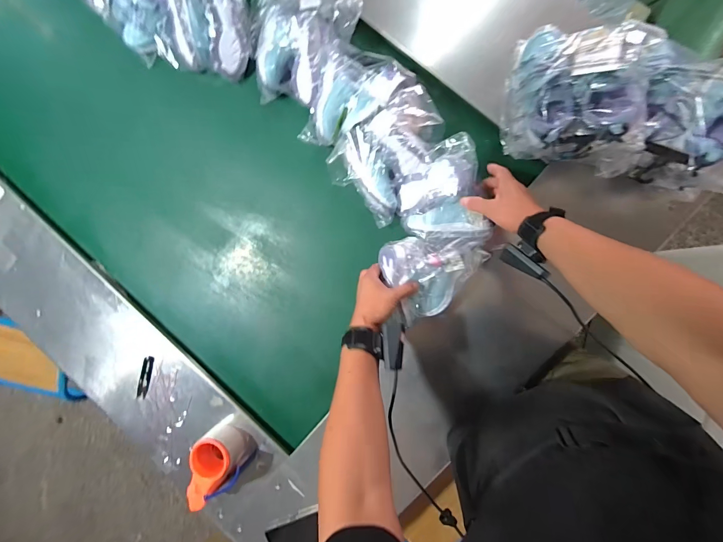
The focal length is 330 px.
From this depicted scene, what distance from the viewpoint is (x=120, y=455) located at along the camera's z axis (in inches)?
63.45

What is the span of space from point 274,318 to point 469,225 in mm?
462

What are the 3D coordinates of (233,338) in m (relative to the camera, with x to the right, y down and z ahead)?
(-0.289, 0.154, 0.741)

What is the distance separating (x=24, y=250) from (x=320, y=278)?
74.5 cm

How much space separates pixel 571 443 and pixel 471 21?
756mm

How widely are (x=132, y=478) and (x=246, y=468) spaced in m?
1.34

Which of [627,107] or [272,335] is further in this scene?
[272,335]

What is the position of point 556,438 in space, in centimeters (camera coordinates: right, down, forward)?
(23.1, 19.8, 38.8)

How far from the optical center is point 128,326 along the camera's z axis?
2.519 ft

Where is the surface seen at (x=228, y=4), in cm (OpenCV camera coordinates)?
(-25.9, -51.9, 63.7)

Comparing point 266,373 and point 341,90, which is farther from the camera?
point 266,373

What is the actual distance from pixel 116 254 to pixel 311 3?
706 millimetres

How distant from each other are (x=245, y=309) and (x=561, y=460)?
24.71 inches

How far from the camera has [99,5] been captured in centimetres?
72.9

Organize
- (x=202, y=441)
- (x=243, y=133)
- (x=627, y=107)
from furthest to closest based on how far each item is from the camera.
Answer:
(x=243, y=133) → (x=202, y=441) → (x=627, y=107)

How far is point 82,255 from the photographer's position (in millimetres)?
788

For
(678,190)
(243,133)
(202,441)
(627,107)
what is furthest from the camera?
(243,133)

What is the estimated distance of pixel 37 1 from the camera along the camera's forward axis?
83.2cm

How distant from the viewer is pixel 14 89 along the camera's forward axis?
2.905 ft

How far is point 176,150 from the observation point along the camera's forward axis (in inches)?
32.35

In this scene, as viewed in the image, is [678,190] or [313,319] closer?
[678,190]

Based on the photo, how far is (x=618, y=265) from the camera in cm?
35.6

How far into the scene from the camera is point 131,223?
80.3cm
